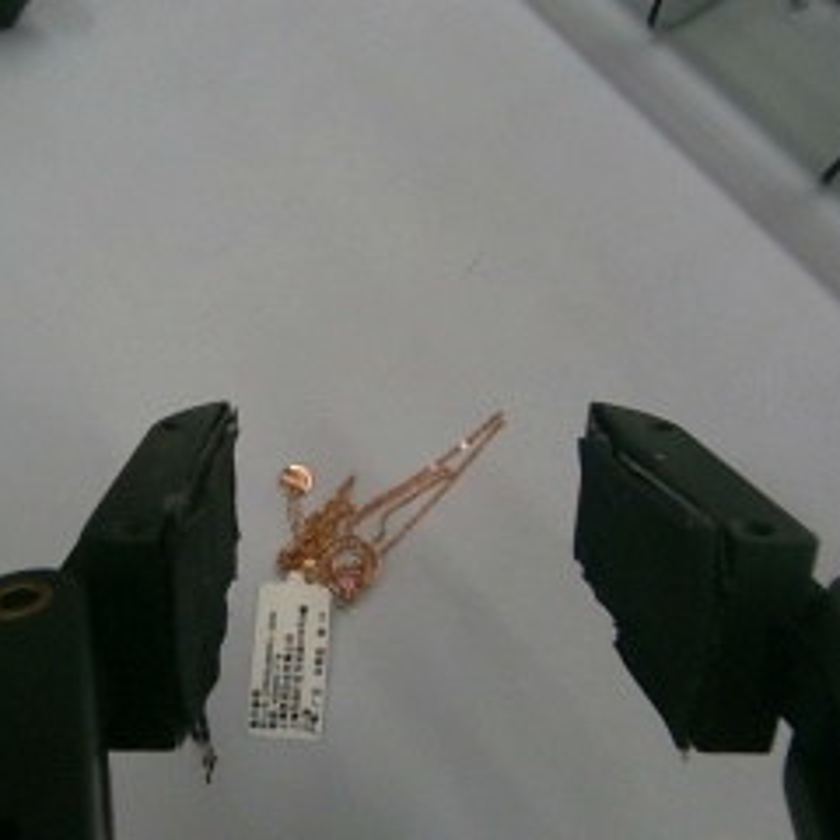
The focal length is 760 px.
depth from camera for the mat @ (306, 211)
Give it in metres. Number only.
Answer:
0.191
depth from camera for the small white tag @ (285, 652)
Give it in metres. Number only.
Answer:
0.158
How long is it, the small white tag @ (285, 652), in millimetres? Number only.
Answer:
33
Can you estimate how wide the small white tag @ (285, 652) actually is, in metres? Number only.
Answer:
0.015
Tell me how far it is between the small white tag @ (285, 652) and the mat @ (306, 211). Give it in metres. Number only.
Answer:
0.106
